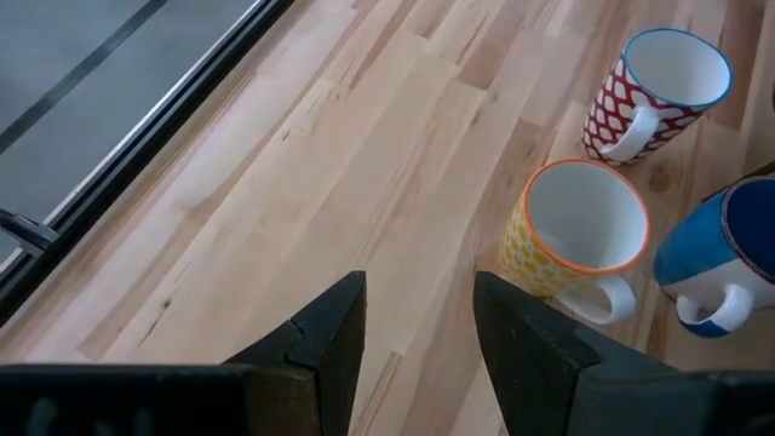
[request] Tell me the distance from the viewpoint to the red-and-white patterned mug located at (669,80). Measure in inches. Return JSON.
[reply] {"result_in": 13.3}
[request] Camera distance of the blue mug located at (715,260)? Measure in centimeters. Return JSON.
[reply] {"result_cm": 26.9}
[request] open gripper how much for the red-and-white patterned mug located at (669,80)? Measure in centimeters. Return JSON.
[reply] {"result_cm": 7.9}
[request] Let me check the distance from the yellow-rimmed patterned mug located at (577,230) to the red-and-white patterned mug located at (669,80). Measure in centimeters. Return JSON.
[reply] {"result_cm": 15.6}
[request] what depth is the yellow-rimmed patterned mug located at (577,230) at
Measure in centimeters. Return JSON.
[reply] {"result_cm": 32.9}
